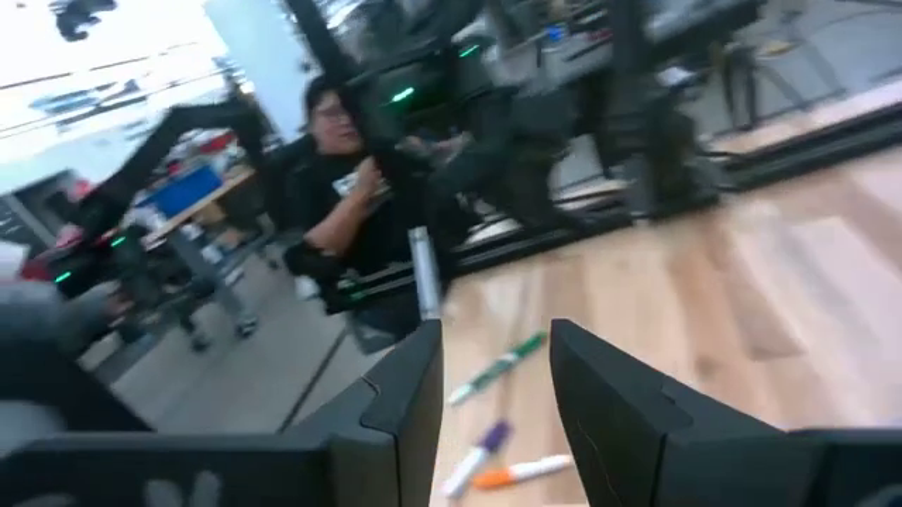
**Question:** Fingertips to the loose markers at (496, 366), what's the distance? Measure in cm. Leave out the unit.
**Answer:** 42.6

